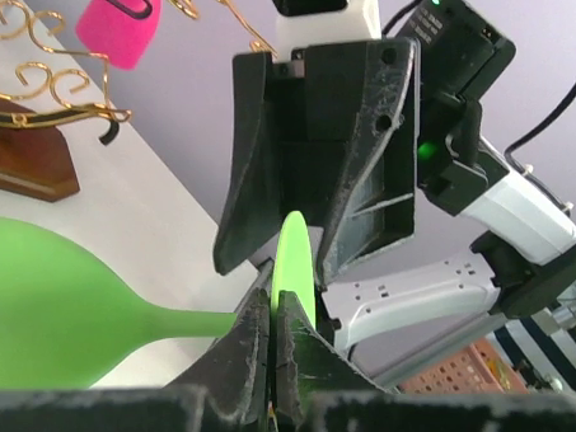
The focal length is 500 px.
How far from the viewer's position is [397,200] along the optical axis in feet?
0.832

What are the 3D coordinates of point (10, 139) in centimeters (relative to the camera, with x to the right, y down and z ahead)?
(-29.9, -8.3, 53.1)

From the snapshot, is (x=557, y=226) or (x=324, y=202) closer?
(x=324, y=202)

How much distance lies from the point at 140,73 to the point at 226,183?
229mm

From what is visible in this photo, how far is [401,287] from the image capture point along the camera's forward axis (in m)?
0.540

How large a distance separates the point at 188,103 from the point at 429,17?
575 mm

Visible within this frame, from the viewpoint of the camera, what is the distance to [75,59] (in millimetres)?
788

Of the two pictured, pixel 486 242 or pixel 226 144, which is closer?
pixel 486 242

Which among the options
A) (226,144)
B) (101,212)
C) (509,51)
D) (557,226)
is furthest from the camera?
(226,144)

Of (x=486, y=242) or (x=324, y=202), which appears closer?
(x=324, y=202)

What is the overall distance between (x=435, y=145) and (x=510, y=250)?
233 mm

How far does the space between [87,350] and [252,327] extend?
0.257 feet

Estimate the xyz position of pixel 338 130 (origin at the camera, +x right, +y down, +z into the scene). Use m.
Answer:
(0.027, -0.045, 0.267)

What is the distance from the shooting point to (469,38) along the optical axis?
11.75 inches

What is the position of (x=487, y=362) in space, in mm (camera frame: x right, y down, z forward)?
(411, 302, 1004)

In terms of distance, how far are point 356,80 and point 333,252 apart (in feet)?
0.322

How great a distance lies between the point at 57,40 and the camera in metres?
0.780

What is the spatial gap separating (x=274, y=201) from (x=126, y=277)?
1.120 ft

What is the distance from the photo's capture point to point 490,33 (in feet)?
0.978

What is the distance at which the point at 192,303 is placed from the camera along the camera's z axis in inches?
24.69

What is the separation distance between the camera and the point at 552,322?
1.014 m

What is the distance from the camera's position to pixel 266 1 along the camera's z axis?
756 mm

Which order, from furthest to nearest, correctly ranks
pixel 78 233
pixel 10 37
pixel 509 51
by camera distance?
1. pixel 10 37
2. pixel 78 233
3. pixel 509 51
